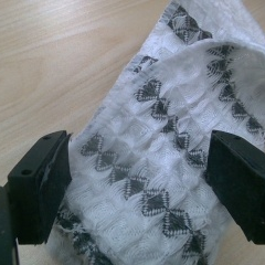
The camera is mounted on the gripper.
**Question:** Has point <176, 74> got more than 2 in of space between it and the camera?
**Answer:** Yes.

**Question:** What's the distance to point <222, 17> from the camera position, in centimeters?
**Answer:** Close to 11.2 cm.

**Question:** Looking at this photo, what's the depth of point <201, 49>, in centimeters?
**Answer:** 10.3 cm or so.

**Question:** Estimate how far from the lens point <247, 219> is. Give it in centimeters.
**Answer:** About 7.4 cm.

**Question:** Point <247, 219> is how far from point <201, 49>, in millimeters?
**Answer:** 68 mm

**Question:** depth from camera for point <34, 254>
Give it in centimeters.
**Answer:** 9.0 cm or so.

